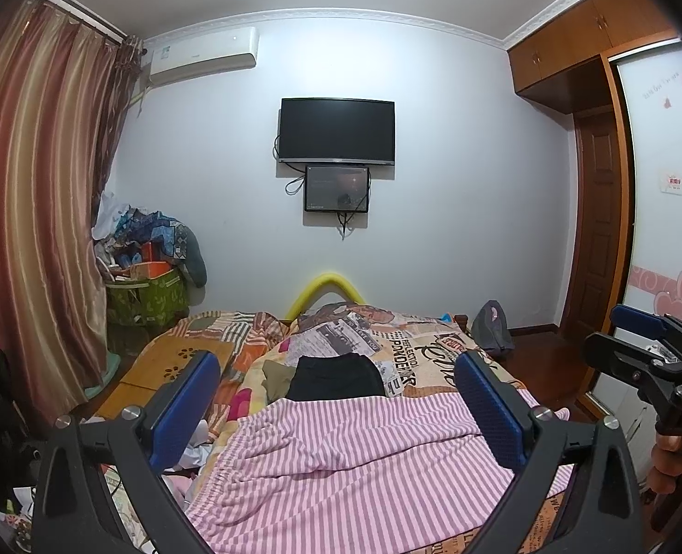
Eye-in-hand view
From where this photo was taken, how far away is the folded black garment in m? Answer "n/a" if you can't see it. 0.69 m
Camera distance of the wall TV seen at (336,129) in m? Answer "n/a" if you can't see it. 1.57 m
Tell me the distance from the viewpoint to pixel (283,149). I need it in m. 1.59 m
